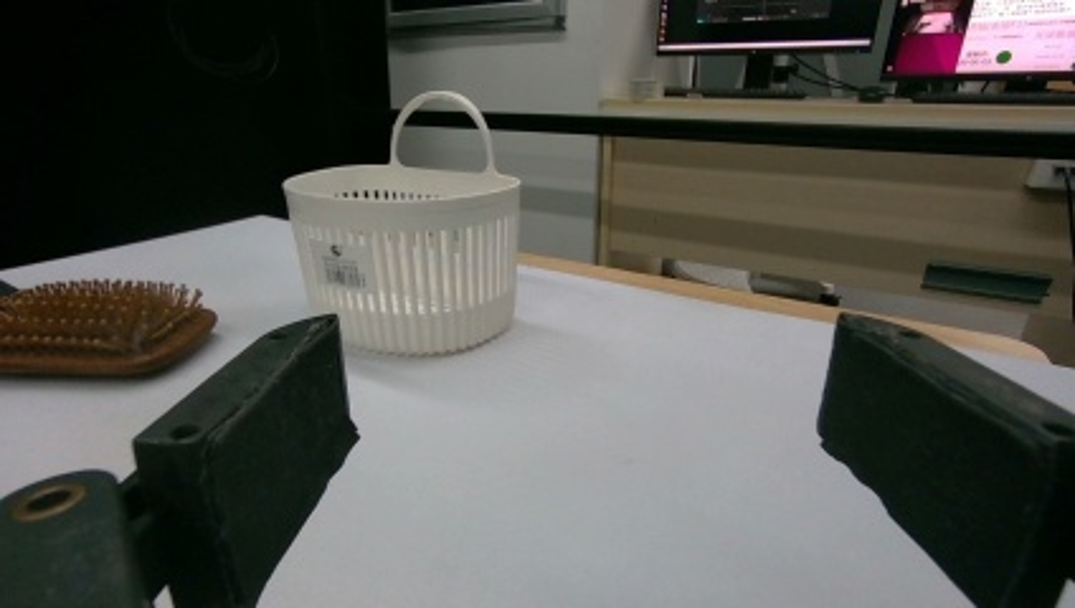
Question: Check whether the width of the white basket at (404,229) is under 20 cm.
Answer: Yes

Question: How far into the scene is the hairbrush at (84,328), counting from the camera?
Answer: 32.4 cm

